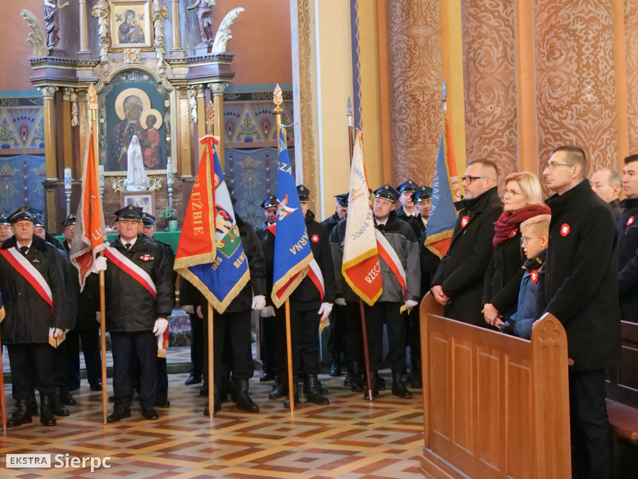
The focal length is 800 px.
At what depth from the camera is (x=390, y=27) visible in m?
9.57

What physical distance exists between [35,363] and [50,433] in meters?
0.72

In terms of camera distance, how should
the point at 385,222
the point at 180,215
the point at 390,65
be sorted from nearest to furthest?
the point at 385,222 → the point at 390,65 → the point at 180,215

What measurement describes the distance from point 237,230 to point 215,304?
2.24 feet

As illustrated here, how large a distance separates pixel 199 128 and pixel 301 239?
9116mm

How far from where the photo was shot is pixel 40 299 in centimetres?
675

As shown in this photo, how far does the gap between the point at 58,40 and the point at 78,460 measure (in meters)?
12.0

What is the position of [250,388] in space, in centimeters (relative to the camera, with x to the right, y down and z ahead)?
(-70, 152, 813)

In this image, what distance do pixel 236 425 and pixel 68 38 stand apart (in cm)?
1173

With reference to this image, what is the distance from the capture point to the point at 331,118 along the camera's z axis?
10.0 metres

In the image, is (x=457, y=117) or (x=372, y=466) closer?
(x=372, y=466)

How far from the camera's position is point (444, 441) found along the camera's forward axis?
462cm

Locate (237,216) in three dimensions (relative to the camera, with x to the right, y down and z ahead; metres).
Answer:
(-0.75, -0.21, 7.28)

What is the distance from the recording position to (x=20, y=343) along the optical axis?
22.0ft

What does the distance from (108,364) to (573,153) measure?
23.7 ft

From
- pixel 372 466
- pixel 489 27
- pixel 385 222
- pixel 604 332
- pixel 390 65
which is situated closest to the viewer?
pixel 604 332

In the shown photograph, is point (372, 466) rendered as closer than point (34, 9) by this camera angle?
Yes

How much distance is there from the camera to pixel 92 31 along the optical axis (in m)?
15.8

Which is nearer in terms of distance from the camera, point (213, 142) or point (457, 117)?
point (213, 142)

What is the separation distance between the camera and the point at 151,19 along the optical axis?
16.0m

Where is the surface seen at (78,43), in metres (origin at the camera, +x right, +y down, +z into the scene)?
(-4.76, -3.88, 15.84)

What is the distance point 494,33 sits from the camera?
245 inches

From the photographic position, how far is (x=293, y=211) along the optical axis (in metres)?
7.10
